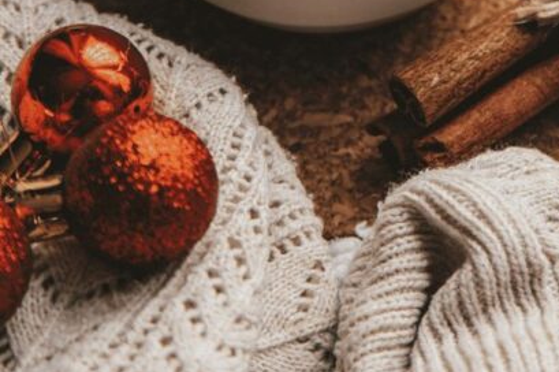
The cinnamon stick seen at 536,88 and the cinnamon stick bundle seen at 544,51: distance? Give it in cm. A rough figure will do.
1 centimetre

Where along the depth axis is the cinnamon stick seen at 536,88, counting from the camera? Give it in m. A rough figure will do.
0.49 metres

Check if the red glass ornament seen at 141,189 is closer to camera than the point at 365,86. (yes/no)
yes

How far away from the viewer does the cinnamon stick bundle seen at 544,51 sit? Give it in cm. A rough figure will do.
50 centimetres

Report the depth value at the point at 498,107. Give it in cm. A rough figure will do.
48 centimetres

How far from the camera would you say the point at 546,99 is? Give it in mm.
487 millimetres

